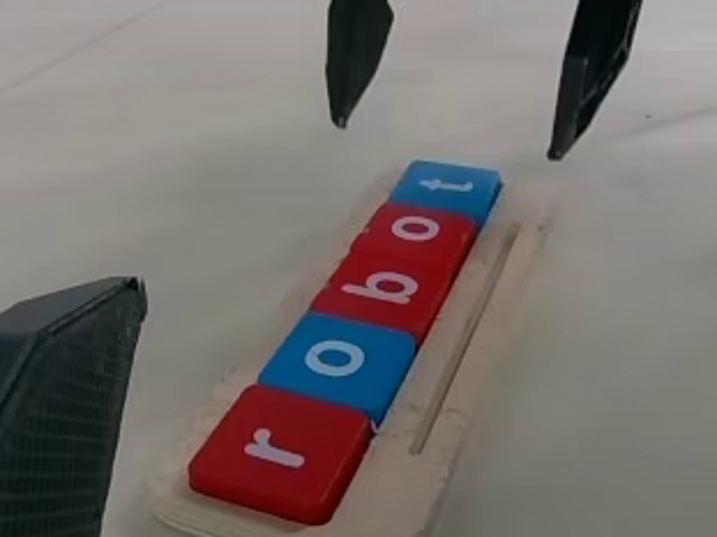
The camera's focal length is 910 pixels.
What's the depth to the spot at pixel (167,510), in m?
0.203 metres
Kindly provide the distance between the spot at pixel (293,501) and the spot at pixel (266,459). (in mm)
13 millimetres
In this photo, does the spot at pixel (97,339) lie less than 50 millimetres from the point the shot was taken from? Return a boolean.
False
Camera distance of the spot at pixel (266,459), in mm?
205 millimetres
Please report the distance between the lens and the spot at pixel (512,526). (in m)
0.198 metres
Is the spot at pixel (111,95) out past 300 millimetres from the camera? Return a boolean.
True
